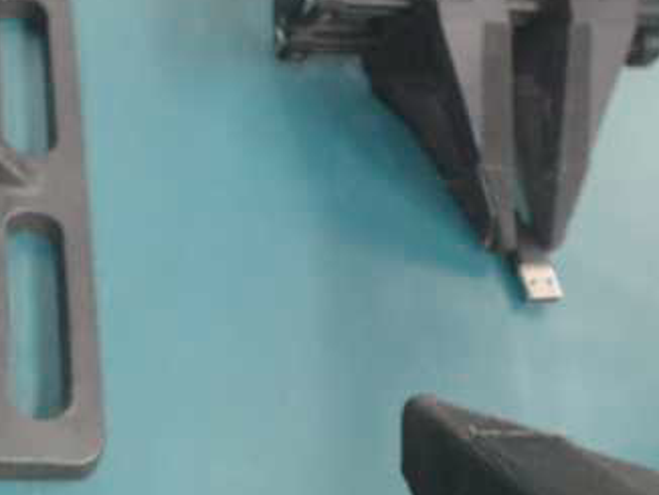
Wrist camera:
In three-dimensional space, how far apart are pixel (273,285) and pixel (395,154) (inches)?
3.4 inches
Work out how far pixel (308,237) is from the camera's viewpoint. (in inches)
16.8 inches
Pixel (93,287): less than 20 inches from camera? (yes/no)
Yes
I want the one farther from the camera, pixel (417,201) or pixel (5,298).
Pixel (417,201)
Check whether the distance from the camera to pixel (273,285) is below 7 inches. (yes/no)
No
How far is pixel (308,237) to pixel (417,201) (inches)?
2.0 inches
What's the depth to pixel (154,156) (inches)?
16.6 inches
